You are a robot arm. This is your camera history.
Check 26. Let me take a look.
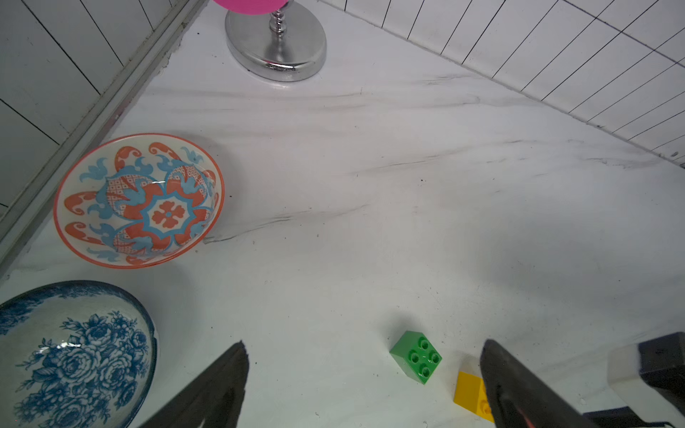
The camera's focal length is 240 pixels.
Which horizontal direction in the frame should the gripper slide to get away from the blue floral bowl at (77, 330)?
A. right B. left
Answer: A. right
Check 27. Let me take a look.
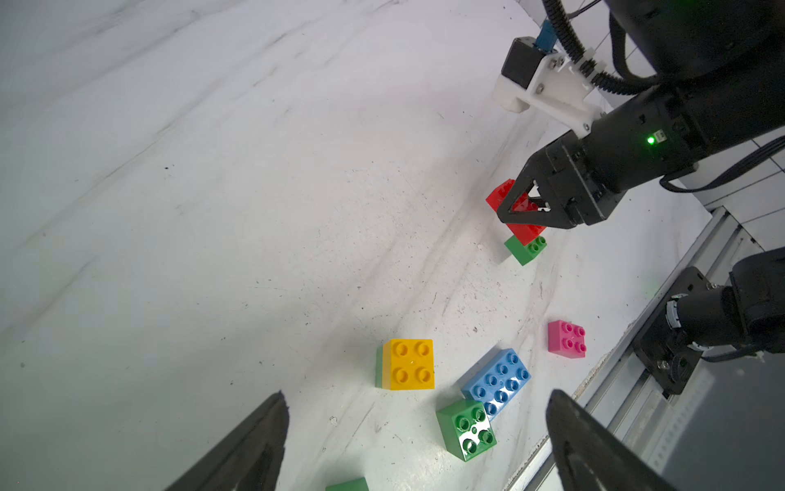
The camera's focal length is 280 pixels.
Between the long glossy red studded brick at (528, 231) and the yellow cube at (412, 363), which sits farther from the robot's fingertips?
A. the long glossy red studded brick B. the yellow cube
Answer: A. the long glossy red studded brick
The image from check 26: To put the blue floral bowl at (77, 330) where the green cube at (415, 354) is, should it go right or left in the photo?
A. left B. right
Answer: B. right
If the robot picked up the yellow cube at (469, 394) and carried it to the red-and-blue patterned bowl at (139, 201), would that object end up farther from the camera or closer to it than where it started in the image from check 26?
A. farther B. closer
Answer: A. farther
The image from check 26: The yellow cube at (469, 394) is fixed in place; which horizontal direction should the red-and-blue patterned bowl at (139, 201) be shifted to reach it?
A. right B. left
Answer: A. right
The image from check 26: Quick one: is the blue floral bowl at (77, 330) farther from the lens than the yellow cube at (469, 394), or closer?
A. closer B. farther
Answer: B. farther
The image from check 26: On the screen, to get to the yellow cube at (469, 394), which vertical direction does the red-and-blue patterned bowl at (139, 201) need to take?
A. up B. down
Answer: B. down
